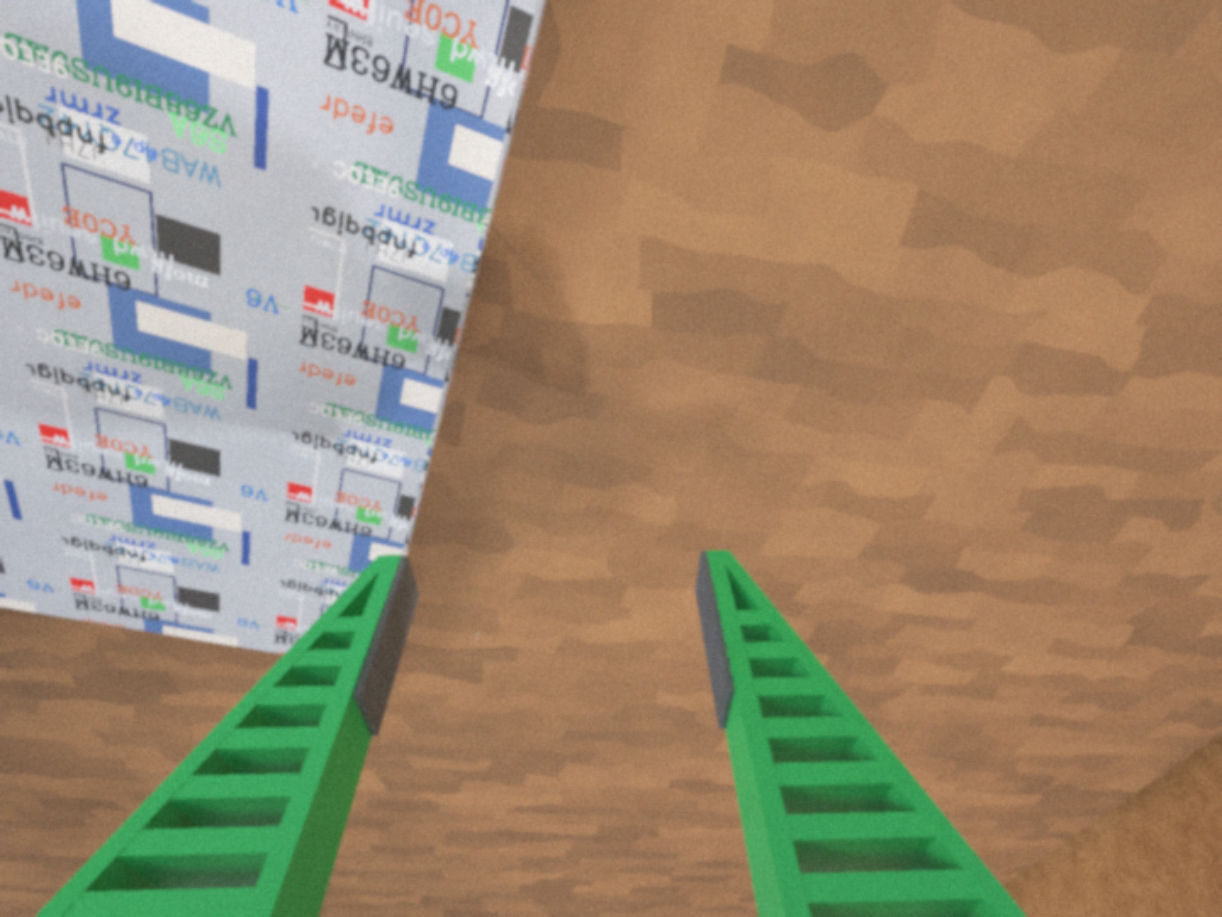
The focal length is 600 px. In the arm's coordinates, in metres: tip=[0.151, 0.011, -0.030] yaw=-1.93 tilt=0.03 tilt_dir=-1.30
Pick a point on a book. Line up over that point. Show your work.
Book: pixel (235, 292)
Spot straight below the gripper: (561, 423)
Gap right in the picture: about -0.076 m
Gap up in the picture: about 0.049 m
Picture right, in the arm's axes = (cos(yaw), sin(yaw)) = (cos(-1.93), sin(-1.93)) = (-0.352, -0.936)
Picture up, in the arm's axes = (-sin(yaw), cos(yaw)) = (0.936, -0.352)
Move = gap right * picture right + gap up * picture up = -0.076 * (-0.352, -0.936) + 0.049 * (0.936, -0.352) = (0.073, 0.054) m
New position = tip + move = (0.151, 0.011) + (0.073, 0.054) = (0.224, 0.065) m
Length of the move = sqrt(0.073^2 + 0.054^2) = 0.091 m
Lined up before moving (within 0.02 m)? 0.091 >= 0.02, so no
